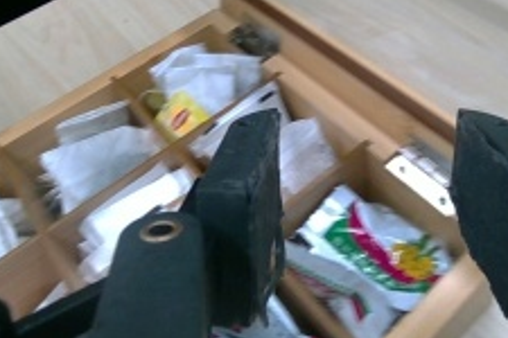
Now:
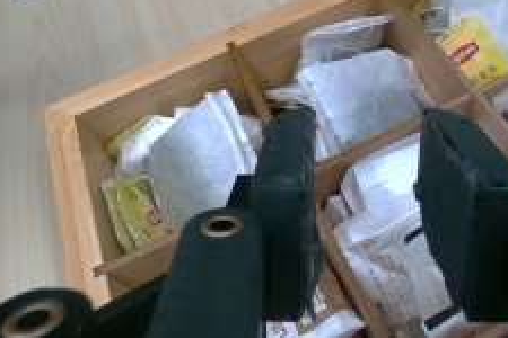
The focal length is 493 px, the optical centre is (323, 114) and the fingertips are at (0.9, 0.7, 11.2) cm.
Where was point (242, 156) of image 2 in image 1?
out of view
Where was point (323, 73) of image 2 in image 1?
[59, 154]
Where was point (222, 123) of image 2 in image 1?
out of view
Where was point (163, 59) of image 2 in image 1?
out of view
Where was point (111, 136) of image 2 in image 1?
out of view
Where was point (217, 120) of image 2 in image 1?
out of view
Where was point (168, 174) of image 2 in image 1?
out of view
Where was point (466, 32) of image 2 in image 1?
[179, 103]
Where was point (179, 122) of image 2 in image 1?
out of view
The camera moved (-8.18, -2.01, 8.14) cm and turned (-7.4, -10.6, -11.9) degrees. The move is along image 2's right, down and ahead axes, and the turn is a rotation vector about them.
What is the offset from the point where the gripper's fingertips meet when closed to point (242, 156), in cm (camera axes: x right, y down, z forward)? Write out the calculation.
Match in image 1: out of view, so can't triangulate
Estimated depth ≈ 16.8 cm
Right of the camera = (x - centre x) · depth / focal length = (242 - 323) · 16.8 / 493 = -2.8 cm
Down from the camera = (y - centre y) · depth / focal length = (156 - 114) · 16.8 / 493 = 1.4 cm
From the fingertips = (right, down, depth) - fingertips = (-2.8, 1.4, 16.8) - (0.9, 0.7, 11.2) = (-3.7, 0.7, 5.6) cm
If I closed now, would that point be between the fingertips? no
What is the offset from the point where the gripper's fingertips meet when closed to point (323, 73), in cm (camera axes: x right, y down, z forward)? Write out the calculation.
Match in image 1: (59, 154)
Lens distortion: small
Without the rotation = (59, 154) rotated by (7.4, 10.6, 11.9) degrees = (170, 48)
Shift in x = 170 - 323 = -153 px
Pixels from centre = 170 - 323 = -153 px
Depth = (focal length · move right - pixels from centre · move ahead) / shift = (493 · (-8.18) - (-153) · 8.14) / (-153) = (-4032.74 - (-1245.42)) / (-153) = -2787.32 / (-153) = 18.2 cm
Right of the camera = (x - centre x) · depth / focal length = (323 - 323) · 18.2 / 493 = 0.0 cm
Down from the camera = (y - centre y) · depth / focal length = (73 - 114) · 18.2 / 493 = -1.5 cm
From the fingertips = (right, down, depth) - fingertips = (0.0, -1.5, 18.2) - (0.9, 0.7, 11.2) = (-0.9, -2.2, 7.0) cm
If I closed now, would that point be between the fingertips? no
